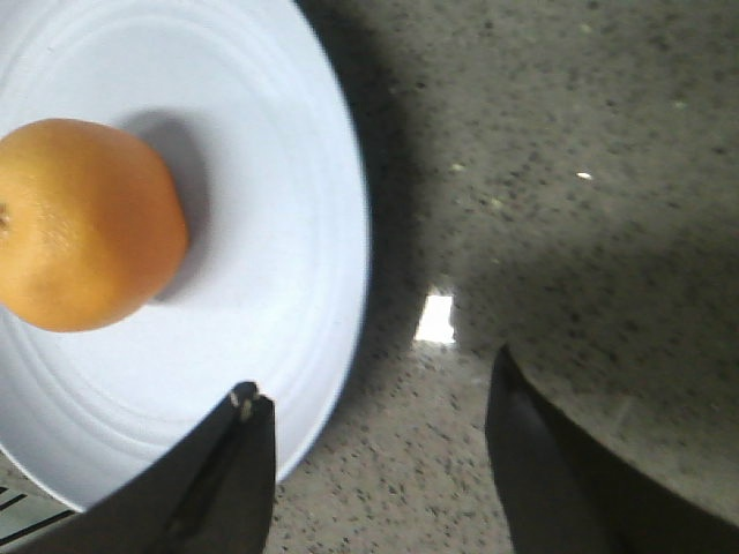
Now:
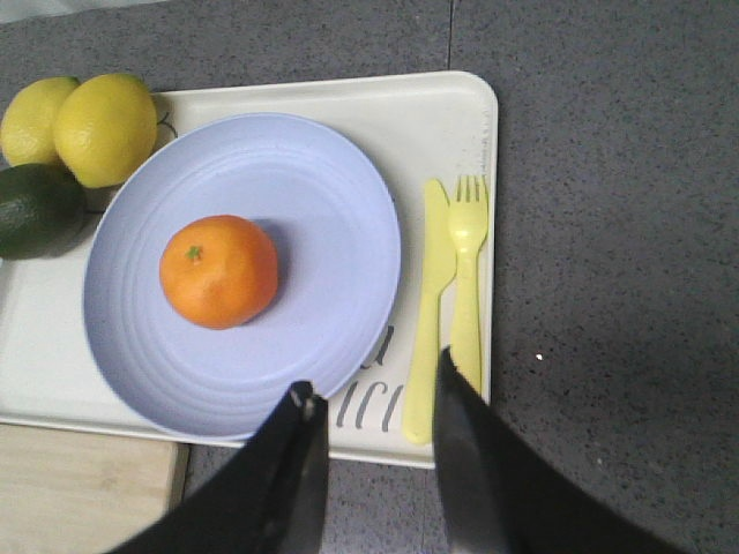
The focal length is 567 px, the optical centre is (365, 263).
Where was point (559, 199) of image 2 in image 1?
out of view
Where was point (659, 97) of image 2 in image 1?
out of view
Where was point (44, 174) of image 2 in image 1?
out of view
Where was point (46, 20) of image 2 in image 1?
out of view
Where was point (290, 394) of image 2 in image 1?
on the gripper
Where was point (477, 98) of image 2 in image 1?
out of view
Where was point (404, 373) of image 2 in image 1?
out of view
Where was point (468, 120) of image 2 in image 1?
out of view
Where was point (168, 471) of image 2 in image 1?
out of view
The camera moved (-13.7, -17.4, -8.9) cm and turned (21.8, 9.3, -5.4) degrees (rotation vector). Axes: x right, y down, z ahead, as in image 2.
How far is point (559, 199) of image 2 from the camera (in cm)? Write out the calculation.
Same point in image 1: out of view, so can't triangulate
Depth by eye: about 36.5 cm
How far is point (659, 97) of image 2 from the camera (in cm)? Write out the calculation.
Same point in image 1: out of view, so can't triangulate
Depth by eye: about 37.0 cm
